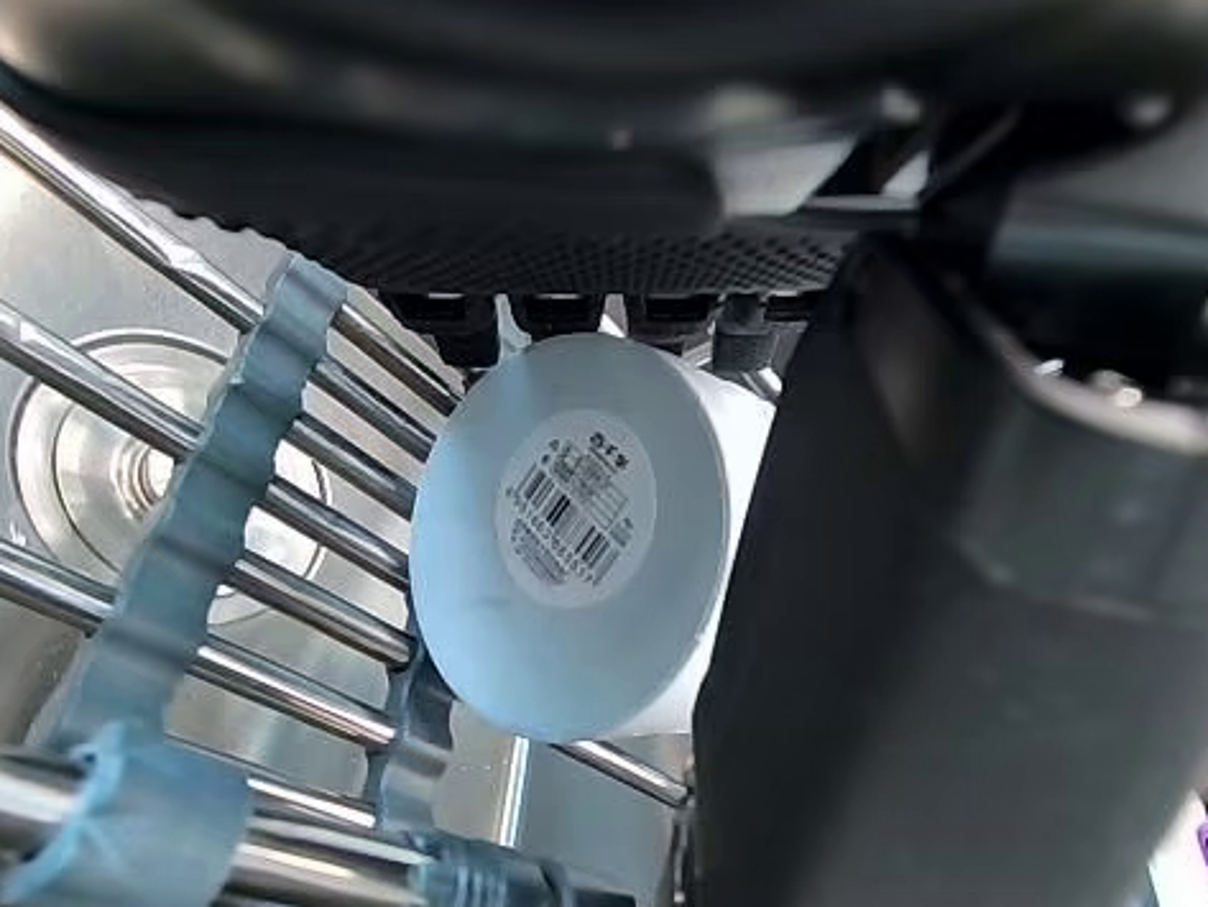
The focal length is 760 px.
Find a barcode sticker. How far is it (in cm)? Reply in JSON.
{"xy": [578, 489], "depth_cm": 11.7}
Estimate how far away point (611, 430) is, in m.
0.11
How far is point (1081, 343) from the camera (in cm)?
4.7
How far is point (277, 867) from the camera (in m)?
0.08
